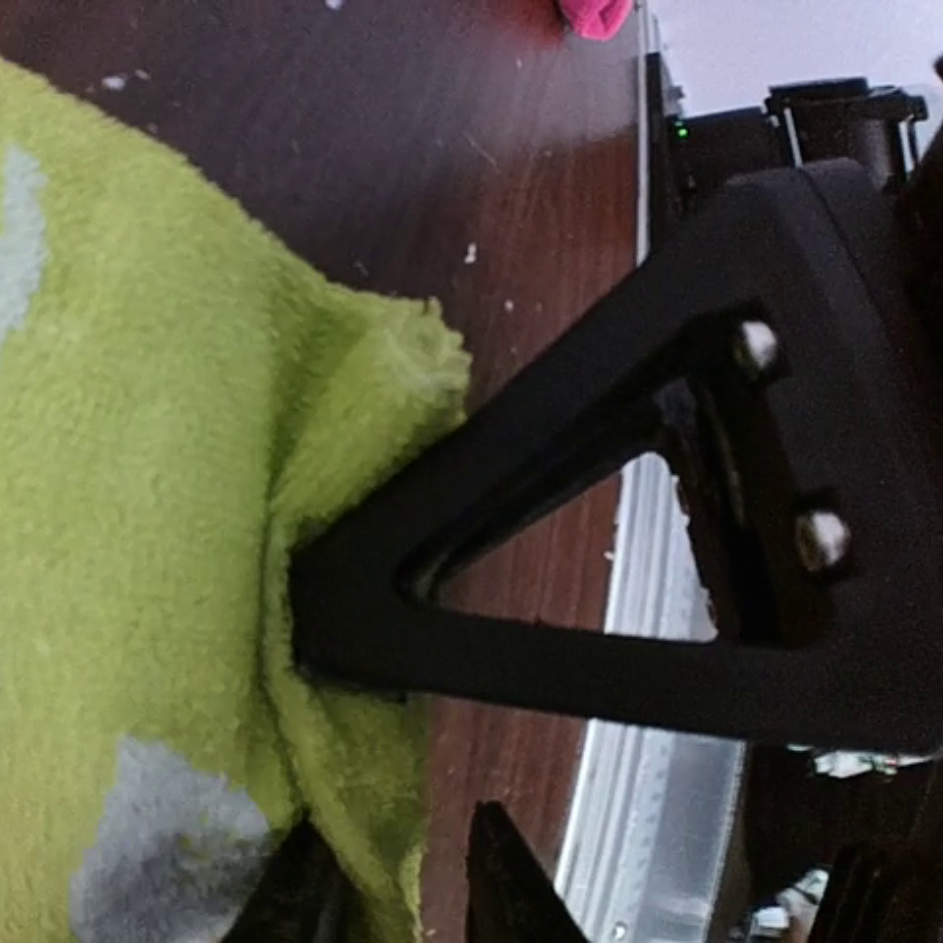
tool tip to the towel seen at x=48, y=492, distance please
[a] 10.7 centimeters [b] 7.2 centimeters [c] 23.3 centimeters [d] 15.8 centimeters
b

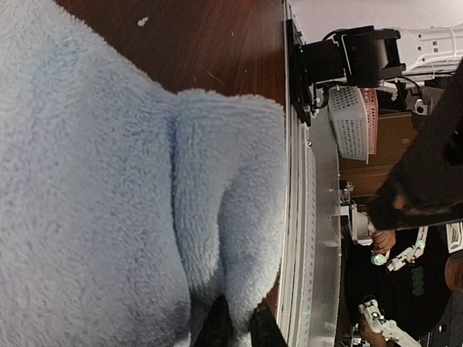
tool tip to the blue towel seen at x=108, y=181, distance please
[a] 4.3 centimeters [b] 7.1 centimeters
b

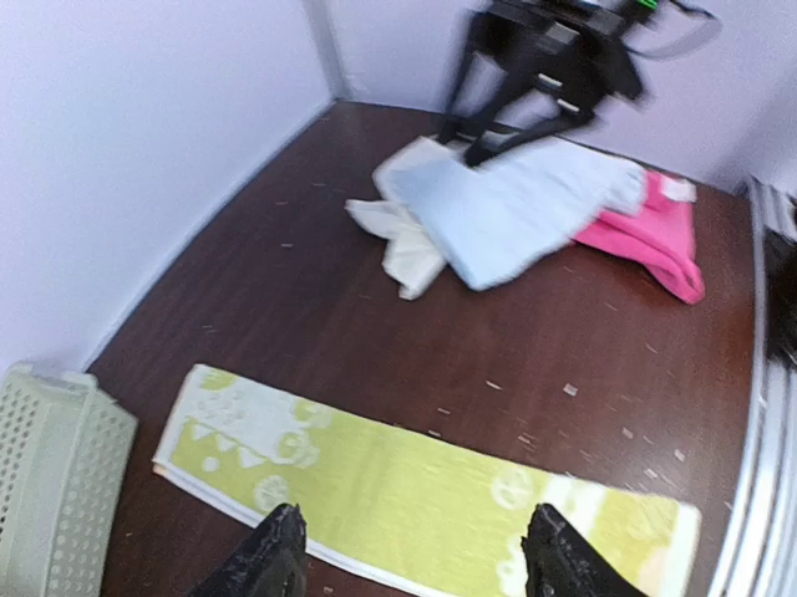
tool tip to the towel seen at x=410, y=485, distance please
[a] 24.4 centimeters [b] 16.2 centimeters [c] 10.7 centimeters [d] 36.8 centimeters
a

